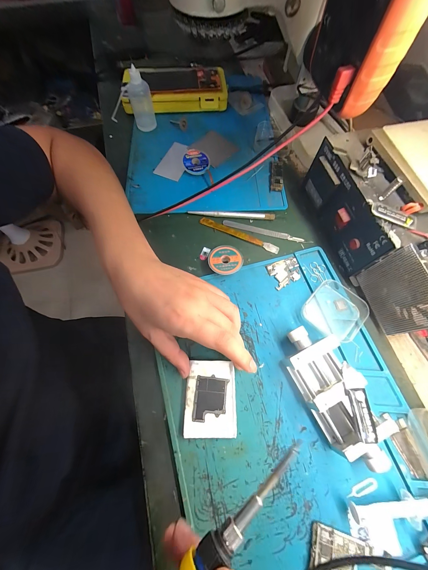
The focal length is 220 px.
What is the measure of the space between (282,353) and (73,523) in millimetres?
427

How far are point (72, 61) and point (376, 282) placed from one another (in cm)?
118.5

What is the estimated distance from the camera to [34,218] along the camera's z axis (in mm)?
1074

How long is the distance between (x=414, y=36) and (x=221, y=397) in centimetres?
33.4

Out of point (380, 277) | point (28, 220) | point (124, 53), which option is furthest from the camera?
point (28, 220)

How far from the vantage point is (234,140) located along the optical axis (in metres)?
0.38

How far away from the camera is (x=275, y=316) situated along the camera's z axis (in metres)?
0.27

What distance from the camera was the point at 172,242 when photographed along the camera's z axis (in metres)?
0.31

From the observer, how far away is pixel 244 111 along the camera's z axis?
0.41m

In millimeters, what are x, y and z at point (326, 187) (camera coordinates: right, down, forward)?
(143, -124, 277)

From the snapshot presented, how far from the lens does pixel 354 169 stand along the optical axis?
0.784ft

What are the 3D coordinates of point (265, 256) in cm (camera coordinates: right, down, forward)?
(7.1, -4.0, 30.1)

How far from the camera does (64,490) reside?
0.31m

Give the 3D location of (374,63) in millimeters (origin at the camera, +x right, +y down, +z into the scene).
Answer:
(121, -166, 164)

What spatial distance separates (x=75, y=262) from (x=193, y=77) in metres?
1.02

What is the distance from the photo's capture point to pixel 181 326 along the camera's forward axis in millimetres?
195

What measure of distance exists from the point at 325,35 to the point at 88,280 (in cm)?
120.7

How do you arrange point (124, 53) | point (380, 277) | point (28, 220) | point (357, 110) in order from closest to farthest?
point (357, 110), point (380, 277), point (124, 53), point (28, 220)

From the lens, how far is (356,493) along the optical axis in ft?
0.68

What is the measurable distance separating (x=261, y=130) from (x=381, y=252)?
0.937 ft

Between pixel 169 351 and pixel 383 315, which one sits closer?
pixel 169 351

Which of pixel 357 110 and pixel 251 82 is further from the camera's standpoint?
pixel 251 82

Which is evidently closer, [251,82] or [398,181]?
[398,181]
